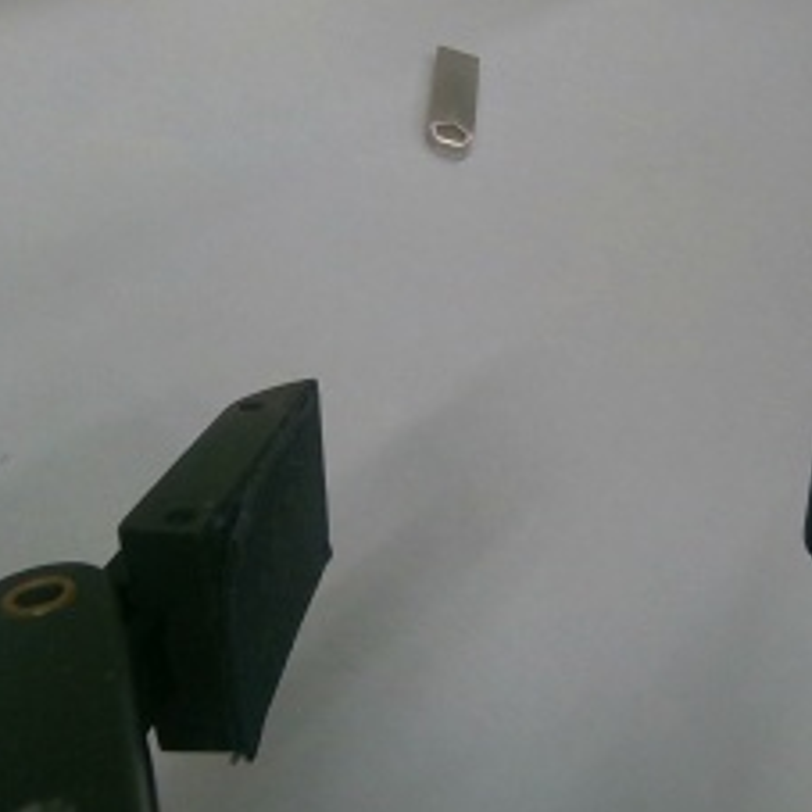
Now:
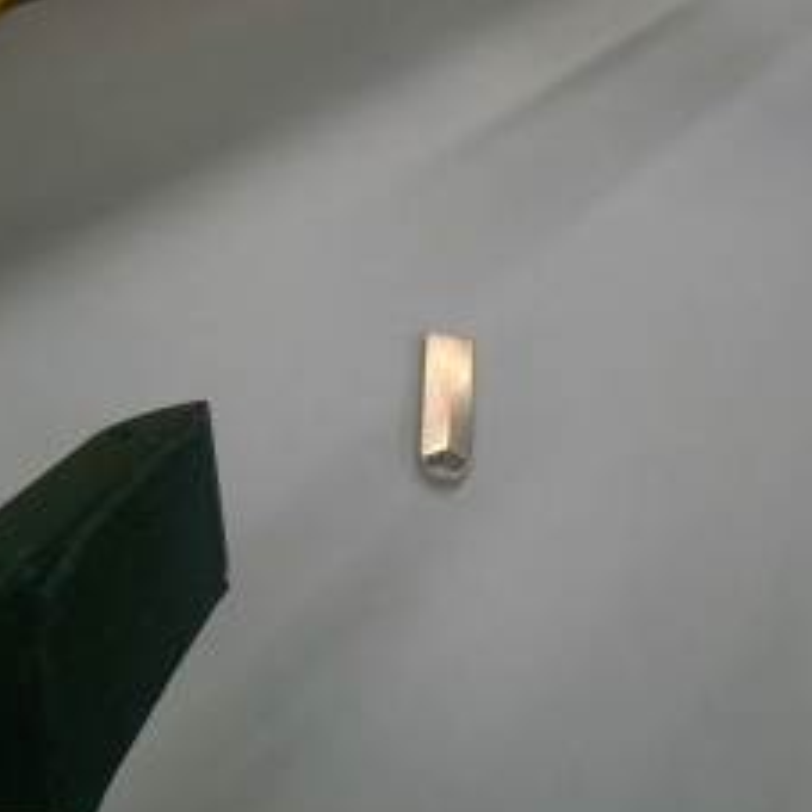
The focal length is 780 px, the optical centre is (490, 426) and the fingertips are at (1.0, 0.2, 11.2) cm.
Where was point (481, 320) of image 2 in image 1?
[486, 49]
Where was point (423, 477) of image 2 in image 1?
[431, 146]
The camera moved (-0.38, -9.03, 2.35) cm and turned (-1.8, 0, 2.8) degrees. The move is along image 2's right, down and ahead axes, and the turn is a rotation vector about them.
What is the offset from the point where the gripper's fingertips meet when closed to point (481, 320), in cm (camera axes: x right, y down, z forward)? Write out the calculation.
In image 1: (486, 49)
Lens distortion: small
Corrected for the turn = (486, 49) rotated by (1.8, 0, -2.8) degrees = (467, 19)
Shift in y = 19 - 320 = -301 px
Pixels from centre = 19 - 426 = -407 px
Depth = (focal length × move down - pixels from centre × move ahead) / shift = (780 × (-9.03) - (-407) × 2.35) / (-301) = (-7043.4 - (-956.45)) / (-301) = -6086.95 / (-301) = 20.2 cm
Right of the camera = (x - centre x) × depth / focal length = (481 - 490) × 20.2 / 780 = -0.2 cm
Down from the camera = (y - centre y) × depth / focal length = (320 - 426) × 20.2 / 780 = -2.7 cm
From the fingertips = (right, down, depth) - fingertips = (-0.2, -2.7, 20.2) - (1.0, 0.2, 11.2) = (-1.2, -2.9, 9.0) cm
Would the fingertips close on that exact spot? no
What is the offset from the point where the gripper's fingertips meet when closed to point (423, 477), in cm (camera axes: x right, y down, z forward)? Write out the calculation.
In image 1: (431, 146)
Lens distortion: small
Corrected for the turn = (431, 146) rotated by (1.8, 0, -2.8) degrees = (416, 121)
Shift in y = 121 - 477 = -356 px
Pixels from centre = 121 - 426 = -305 px
Depth = (focal length × move down - pixels from centre × move ahead) / shift = (780 × (-9.03) - (-305) × 2.35) / (-356) = (-7043.4 - (-716.75)) / (-356) = -6326.65 / (-356) = 17.8 cm
Right of the camera = (x - centre x) × depth / focal length = (423 - 490) × 17.8 / 780 = -1.5 cm
Down from the camera = (y - centre y) × depth / focal length = (477 - 426) × 17.8 / 780 = 1.2 cm
From the fingertips = (right, down, depth) - fingertips = (-1.5, 1.2, 17.8) - (1.0, 0.2, 11.2) = (-2.5, 1.0, 6.6) cm
Would the fingertips close on that exact spot? no
